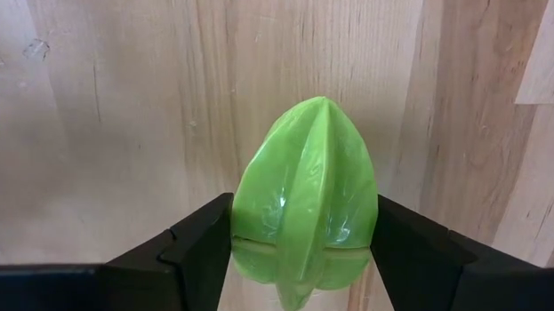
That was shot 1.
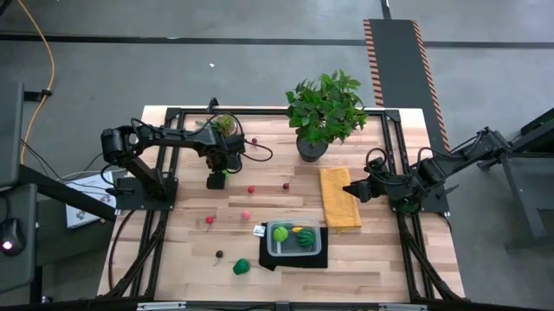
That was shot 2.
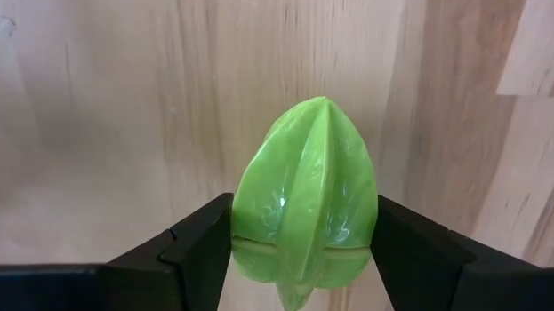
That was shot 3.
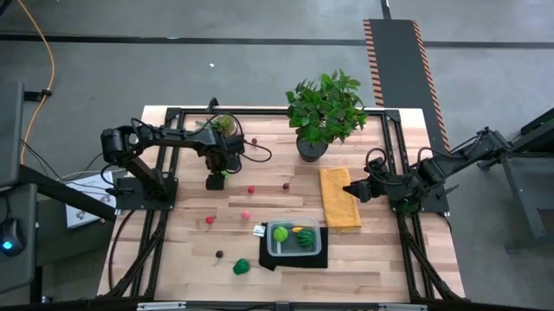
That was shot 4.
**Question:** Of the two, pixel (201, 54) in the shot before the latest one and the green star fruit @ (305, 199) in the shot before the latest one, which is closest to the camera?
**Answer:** The green star fruit @ (305, 199) in the shot before the latest one

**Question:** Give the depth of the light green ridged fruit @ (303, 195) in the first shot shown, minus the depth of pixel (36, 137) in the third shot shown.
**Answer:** -1.1 inches

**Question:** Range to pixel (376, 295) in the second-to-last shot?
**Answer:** 6.2 inches

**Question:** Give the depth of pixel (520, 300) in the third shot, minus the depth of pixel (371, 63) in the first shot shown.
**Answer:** -2.5 inches

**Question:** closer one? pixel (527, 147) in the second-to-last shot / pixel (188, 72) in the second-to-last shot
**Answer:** Pixel (188, 72) in the second-to-last shot

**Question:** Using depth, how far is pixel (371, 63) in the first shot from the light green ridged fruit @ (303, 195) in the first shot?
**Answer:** 2.4 inches

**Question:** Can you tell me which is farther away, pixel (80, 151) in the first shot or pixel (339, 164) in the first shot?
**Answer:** Pixel (80, 151) in the first shot

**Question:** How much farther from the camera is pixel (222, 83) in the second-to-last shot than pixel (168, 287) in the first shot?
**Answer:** 2.2 inches

